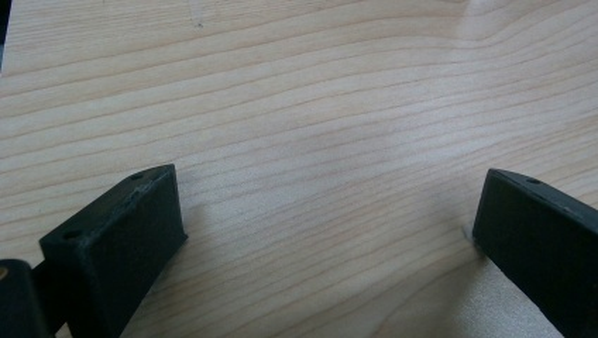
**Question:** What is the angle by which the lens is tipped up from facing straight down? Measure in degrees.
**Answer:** 25

